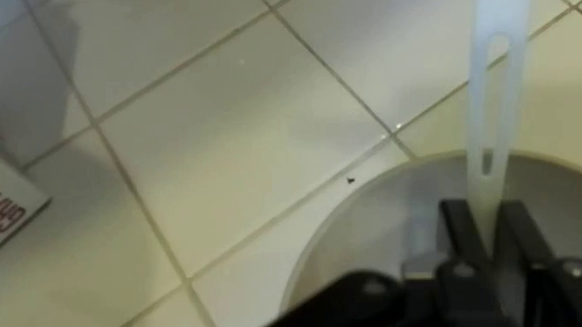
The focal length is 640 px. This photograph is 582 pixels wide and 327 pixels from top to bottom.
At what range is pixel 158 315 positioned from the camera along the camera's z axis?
0.279 meters

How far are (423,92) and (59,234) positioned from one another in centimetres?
18.6

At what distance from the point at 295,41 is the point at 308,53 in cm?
1.2

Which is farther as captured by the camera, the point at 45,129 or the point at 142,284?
the point at 45,129

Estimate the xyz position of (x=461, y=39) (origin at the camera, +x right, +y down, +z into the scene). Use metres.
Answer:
(0.085, -0.062, 0.311)

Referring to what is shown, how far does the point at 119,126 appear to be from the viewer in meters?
0.345

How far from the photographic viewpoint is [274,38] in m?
0.347

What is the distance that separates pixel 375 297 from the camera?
4.56 inches

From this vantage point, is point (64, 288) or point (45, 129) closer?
point (64, 288)

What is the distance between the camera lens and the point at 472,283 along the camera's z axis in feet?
0.394

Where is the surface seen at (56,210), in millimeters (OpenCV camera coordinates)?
(-112, 23, 325)

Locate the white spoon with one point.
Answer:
(501,51)

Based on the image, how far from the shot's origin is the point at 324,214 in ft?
0.922

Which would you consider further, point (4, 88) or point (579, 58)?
point (4, 88)

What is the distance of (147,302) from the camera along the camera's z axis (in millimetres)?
284

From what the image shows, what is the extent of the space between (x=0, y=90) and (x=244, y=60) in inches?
5.72

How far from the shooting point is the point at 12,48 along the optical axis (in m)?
0.402
